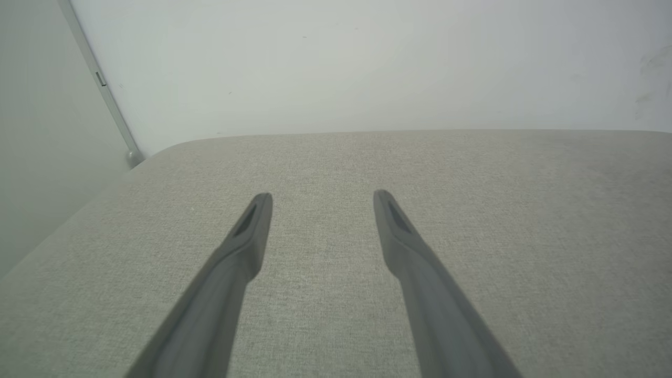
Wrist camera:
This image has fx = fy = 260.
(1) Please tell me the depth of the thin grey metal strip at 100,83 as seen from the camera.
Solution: about 68.2 centimeters
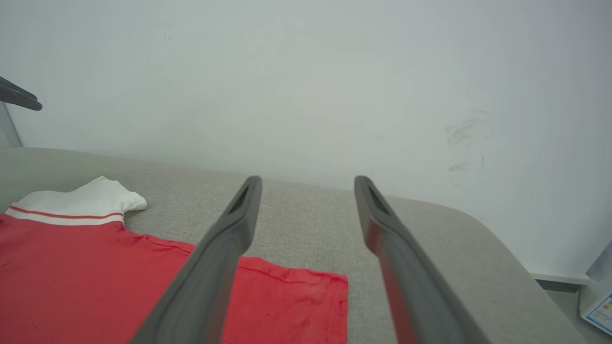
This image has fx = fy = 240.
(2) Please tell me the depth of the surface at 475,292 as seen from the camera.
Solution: about 27.2 centimeters
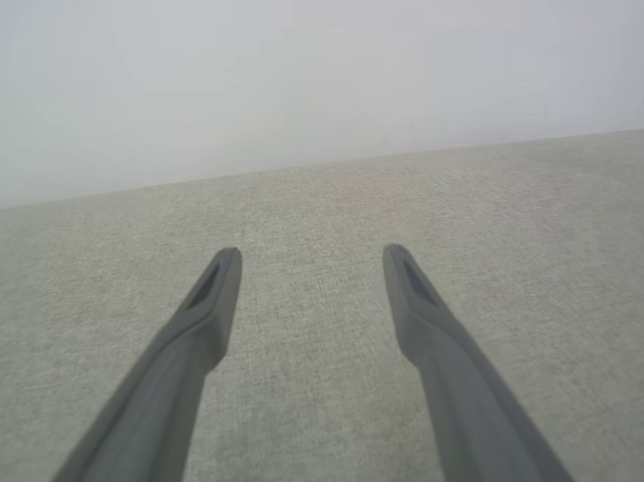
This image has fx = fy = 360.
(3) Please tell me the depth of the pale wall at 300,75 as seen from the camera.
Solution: about 46.6 centimeters
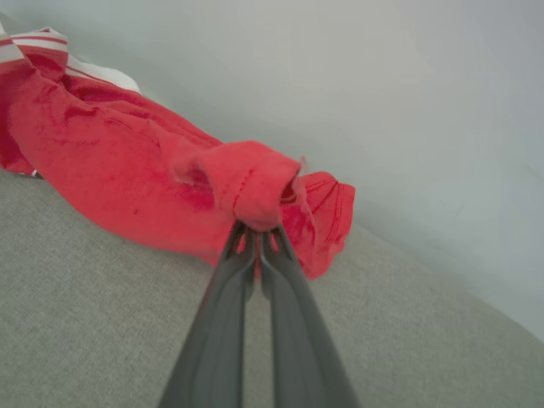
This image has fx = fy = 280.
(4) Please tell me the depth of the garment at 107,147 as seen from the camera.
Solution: about 22.1 centimeters
